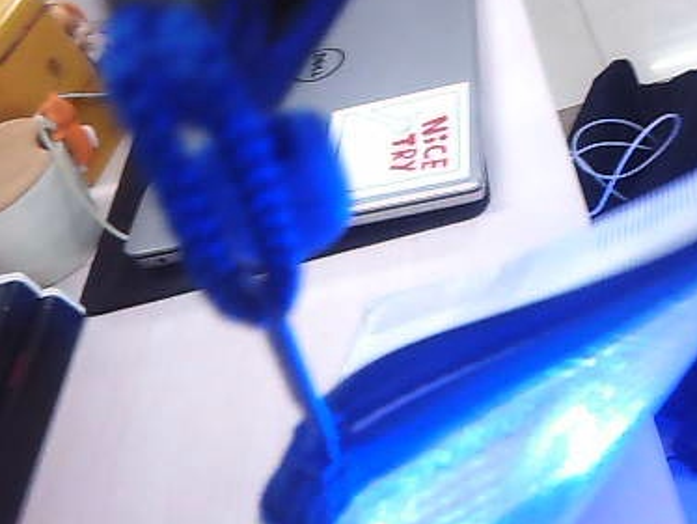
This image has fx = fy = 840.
1. Tell which is farther away: pixel (433, 301) or pixel (144, 260).
The farther one is pixel (144, 260).
2. Estimate how far from the lens pixel (369, 303) is.
Around 45.9 cm.
3. In three-dimensional space, how far apart are pixel (114, 373) and pixel (25, 194)?
Estimated: 12.8 cm.
4. Give an estimate of the distance between pixel (369, 303) and pixel (433, 301).
My estimate is 4.1 cm.
5. What's the camera depth reading for pixel (114, 373)?
Pixel (114, 373) sits about 49.5 cm away.
